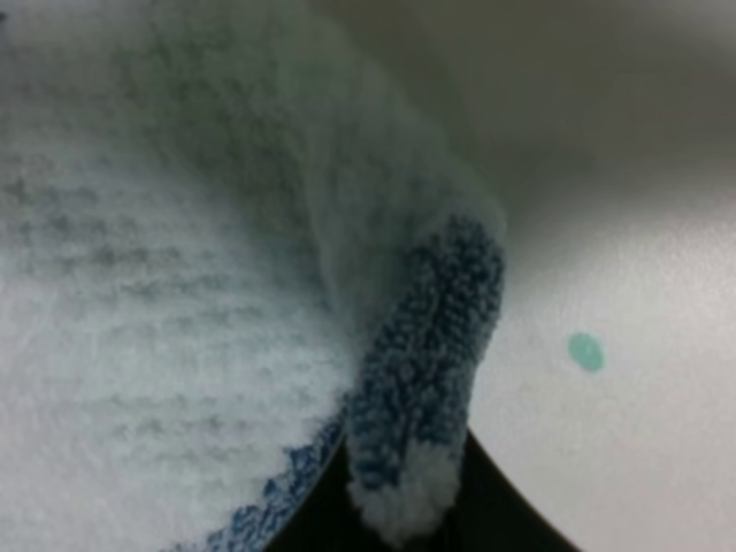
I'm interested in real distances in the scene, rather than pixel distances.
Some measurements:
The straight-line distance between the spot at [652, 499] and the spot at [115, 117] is 12.7 centimetres.
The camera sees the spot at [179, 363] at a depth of 13.5 centimetres.
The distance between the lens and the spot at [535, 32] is 11.0 centimetres.
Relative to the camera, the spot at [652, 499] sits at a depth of 14.5 centimetres.
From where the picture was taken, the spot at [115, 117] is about 11.6 centimetres away.
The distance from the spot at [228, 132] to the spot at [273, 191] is 1.2 centimetres.
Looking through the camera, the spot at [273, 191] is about 12.0 centimetres away.
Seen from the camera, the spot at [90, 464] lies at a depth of 14.8 centimetres.
